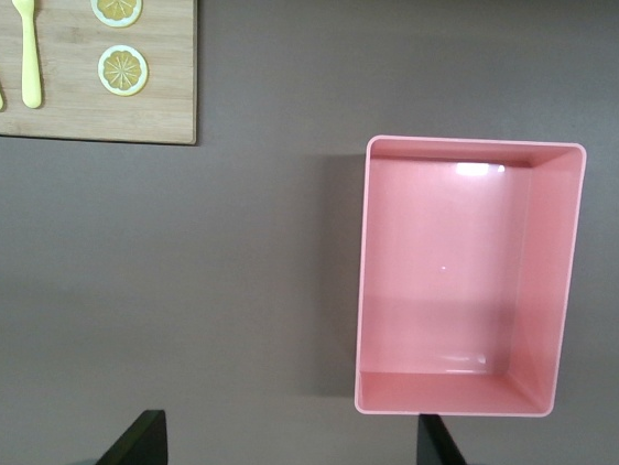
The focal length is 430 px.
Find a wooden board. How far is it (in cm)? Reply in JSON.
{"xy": [80, 110], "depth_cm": 52.8}
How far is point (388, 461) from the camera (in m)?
0.623
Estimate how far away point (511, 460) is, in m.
0.623
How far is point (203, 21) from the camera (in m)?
0.520
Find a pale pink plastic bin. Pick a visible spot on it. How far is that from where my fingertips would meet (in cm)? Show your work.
Where the fingertips would meet: at (296, 421), depth ~ 16.4 cm
Pale pink plastic bin: at (469, 219), depth ~ 56.5 cm
Forward = object depth - fingertip depth = 56.5 - 16.4 = 40.1 cm
Right of the fingertips ~ 20.4 cm
Down from the fingertips ~ -12.2 cm
Total distance = sqrt(forward**2 + right**2 + down**2) = sqrt(40.1**2 + 20.4**2 + (-12.2)**2) = 46.6 cm
